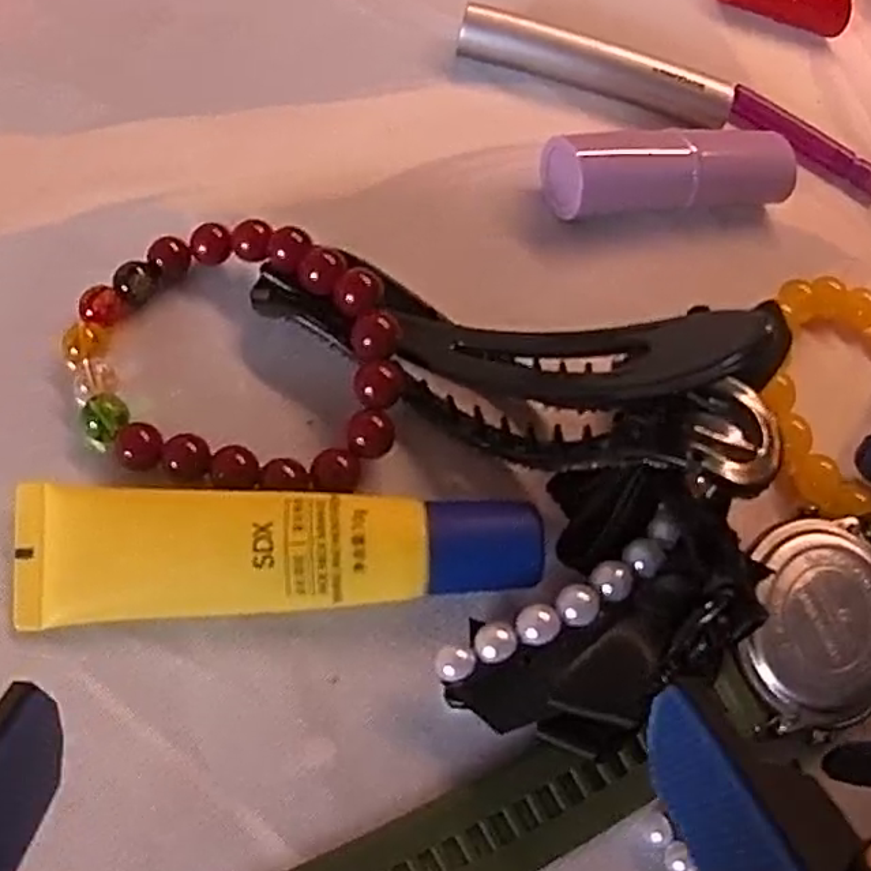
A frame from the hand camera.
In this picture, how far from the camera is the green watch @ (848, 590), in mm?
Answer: About 153mm from the camera.
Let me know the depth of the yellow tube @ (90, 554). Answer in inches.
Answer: The depth is 5.9in.
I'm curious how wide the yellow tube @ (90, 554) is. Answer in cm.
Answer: Around 2.3cm across.
